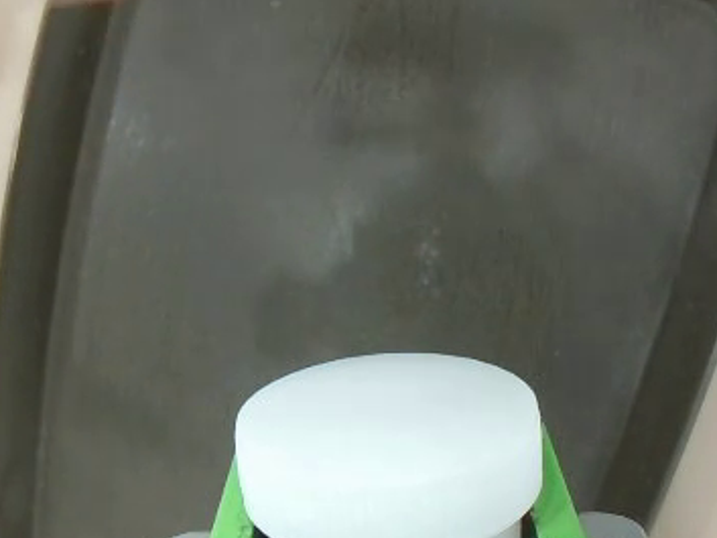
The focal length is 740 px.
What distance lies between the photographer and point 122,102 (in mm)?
296

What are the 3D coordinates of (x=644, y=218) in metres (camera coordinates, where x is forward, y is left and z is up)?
(0.267, -0.109, 0.020)

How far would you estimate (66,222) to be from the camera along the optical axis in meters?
0.305

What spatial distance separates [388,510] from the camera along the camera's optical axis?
106mm

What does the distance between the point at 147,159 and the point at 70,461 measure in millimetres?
148

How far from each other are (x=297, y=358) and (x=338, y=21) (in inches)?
5.34

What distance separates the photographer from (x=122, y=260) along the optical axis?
305 millimetres

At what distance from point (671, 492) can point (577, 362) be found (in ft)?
0.241

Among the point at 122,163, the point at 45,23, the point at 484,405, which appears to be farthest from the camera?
the point at 122,163

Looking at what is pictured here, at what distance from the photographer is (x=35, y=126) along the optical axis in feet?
0.914

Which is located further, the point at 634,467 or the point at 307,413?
the point at 634,467

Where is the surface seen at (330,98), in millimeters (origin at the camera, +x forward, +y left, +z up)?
(281, 11, 66)

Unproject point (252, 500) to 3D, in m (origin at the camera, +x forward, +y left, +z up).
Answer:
(0.117, 0.018, -0.038)

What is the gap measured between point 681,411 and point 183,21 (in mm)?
249

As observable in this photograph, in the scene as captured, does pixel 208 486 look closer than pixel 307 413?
No

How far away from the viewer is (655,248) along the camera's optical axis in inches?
10.55

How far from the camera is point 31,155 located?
0.925 feet

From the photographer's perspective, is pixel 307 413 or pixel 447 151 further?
pixel 447 151

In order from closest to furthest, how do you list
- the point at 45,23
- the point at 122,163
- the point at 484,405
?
the point at 484,405, the point at 45,23, the point at 122,163

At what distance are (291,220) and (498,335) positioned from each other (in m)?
0.093

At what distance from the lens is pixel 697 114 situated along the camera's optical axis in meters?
0.258

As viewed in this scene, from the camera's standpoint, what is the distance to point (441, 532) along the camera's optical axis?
0.106m

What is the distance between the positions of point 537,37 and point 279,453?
0.207 meters
